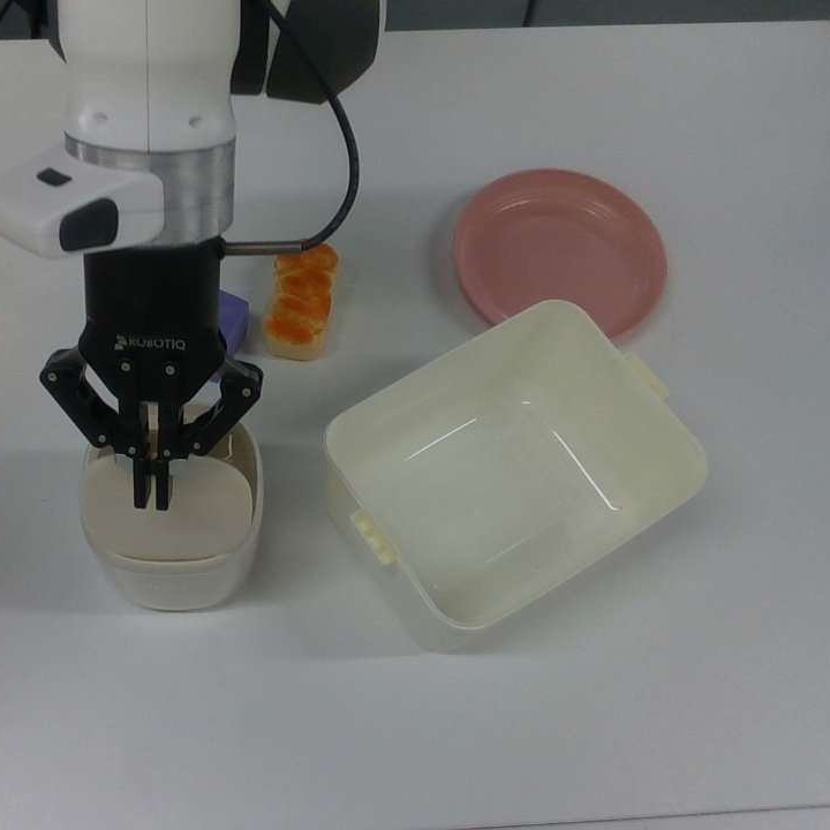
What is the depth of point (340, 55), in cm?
56.1
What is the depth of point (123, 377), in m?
0.579
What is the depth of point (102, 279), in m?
0.541
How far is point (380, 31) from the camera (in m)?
0.574
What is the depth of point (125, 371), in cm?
57.8
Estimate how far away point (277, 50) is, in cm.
55.8
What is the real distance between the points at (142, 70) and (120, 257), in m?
0.096
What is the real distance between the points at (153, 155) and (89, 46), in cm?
5.7
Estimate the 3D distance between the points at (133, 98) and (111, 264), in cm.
8.8
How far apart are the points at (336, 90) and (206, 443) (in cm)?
21.7
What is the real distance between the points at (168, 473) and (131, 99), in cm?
22.9
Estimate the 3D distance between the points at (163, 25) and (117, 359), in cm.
18.9
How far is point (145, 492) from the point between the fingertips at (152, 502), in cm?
0.8
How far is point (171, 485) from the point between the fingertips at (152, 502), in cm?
2.2
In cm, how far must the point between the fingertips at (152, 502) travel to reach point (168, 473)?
2.9
